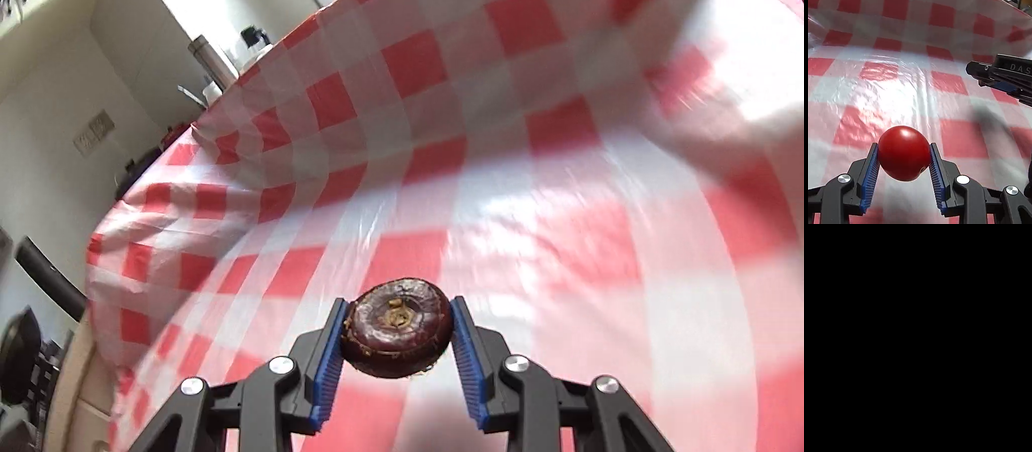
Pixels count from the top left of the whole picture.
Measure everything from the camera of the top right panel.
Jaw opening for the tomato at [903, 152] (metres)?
Around 0.036 meters, I'd say.
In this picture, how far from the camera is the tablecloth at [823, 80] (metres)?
I'd estimate 0.219 meters.
